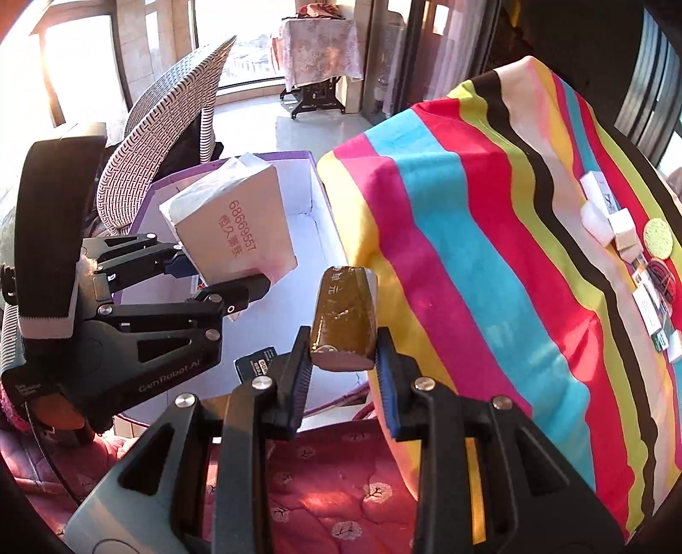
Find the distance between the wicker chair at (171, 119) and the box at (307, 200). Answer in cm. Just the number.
28.7
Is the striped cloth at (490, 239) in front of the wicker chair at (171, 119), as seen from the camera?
Yes
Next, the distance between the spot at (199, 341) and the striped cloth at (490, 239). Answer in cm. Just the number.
23.2
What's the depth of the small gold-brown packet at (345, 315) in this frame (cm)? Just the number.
10.9
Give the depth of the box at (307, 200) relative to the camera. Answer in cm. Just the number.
38.9
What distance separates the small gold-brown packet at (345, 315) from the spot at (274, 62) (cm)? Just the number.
246.6
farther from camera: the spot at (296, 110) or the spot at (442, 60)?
spot at (296, 110)
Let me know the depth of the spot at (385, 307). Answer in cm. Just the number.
16.4
